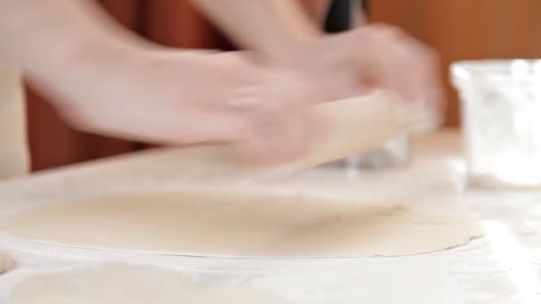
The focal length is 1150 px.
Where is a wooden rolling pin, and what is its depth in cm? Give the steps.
Location: (333, 146)
Endpoints: (181, 169), (416, 112)
Apparent span = √((416 − 181)² + (169 − 112)²) = 242 px
True span ≈ 29.0 cm
Distance from the camera = focal length × true span / apparent span = 1150 × 29.0 / 242 = 137.8 cm
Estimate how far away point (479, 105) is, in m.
1.582
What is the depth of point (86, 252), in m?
1.172
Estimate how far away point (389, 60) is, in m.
1.550
